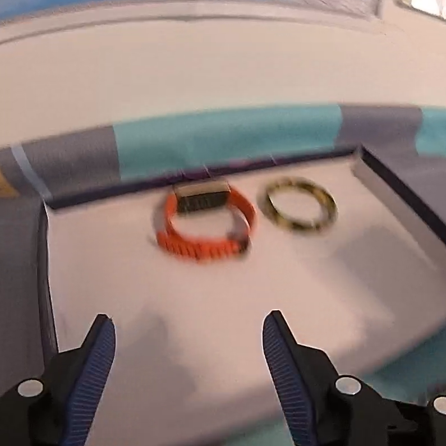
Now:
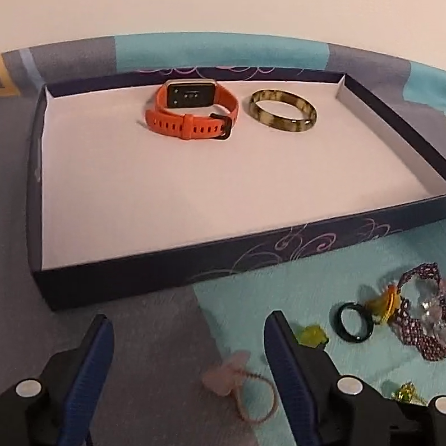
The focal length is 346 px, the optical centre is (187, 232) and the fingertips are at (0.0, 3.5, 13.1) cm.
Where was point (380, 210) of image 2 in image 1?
[405, 344]
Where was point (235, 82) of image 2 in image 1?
[248, 175]
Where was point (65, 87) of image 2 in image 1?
[67, 200]
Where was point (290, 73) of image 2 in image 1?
[304, 153]
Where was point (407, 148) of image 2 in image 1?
[426, 233]
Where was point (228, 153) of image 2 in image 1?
[247, 271]
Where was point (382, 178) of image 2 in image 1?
[404, 279]
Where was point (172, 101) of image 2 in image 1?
[183, 208]
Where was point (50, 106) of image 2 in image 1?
[51, 223]
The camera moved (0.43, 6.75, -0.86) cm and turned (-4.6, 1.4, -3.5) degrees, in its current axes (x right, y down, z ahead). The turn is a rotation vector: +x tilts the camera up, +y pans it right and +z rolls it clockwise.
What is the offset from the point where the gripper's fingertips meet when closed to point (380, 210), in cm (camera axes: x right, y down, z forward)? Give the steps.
In image 1: (405, 344)
Lens distortion: too large to triangulate
Depth by eye ~ 16.8 cm
Right of the camera ~ 10.6 cm
Down from the camera ~ -1.2 cm
Offset = (right, down, depth) - fingertips = (10.6, -1.2, 16.8) - (0.0, 3.5, 13.1) = (10.6, -4.7, 3.7) cm
Between the fingers? no
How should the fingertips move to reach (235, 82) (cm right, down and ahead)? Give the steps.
In image 1: (248, 175)
Lens distortion: too large to triangulate
Depth by eye ~ 28.7 cm
Right of the camera ~ 4.3 cm
Down from the camera ~ -13.4 cm
Offset = (right, down, depth) - fingertips = (4.3, -13.4, 28.7) - (0.0, 3.5, 13.1) = (4.3, -16.9, 15.6) cm
Between the fingers? no
